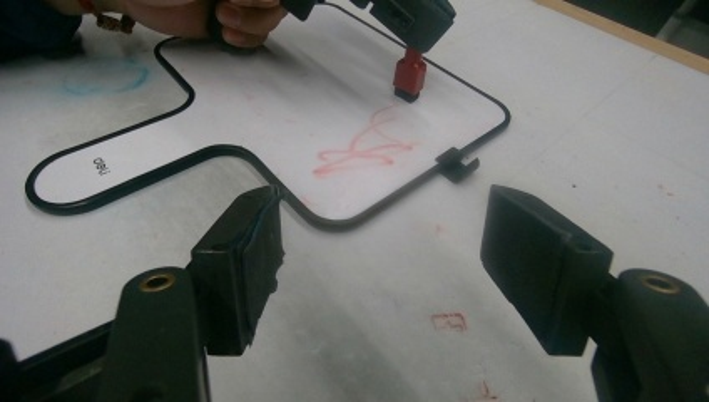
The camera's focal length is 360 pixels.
Identify the one closer to the camera: point (x=251, y=335) or the small black clip at pixel (x=455, y=163). -> Point (x=251, y=335).
Seen from the camera, which is farther off, point (x=156, y=61) or the red scribble at pixel (x=363, y=151)? -> Point (x=156, y=61) is farther.
Quick one: depth of point (x=280, y=305), in cm? -> About 14.4cm from the camera.
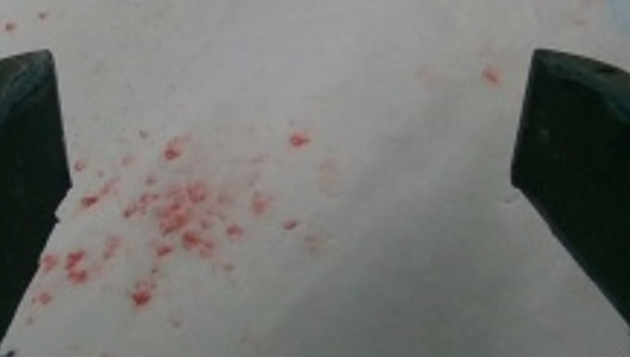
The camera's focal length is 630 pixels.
Identify the one closer to the camera: point (x=550, y=103) or point (x=166, y=15). -> Point (x=550, y=103).
Seen from the camera, which is farther off, point (x=18, y=256) or point (x=280, y=285)? -> Point (x=280, y=285) is farther.
Quick one: depth of point (x=47, y=39), in cm? -> About 18.5cm from the camera.
